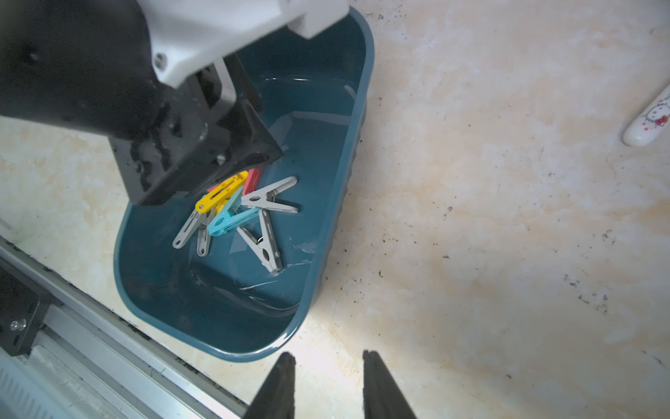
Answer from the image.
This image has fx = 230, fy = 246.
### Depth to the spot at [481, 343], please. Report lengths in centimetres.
16.6

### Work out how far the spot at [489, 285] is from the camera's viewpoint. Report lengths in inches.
6.7

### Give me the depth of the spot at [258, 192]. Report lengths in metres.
0.221

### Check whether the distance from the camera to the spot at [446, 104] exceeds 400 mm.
no

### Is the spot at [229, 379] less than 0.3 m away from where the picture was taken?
yes

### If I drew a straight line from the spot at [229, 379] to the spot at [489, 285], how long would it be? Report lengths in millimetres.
228

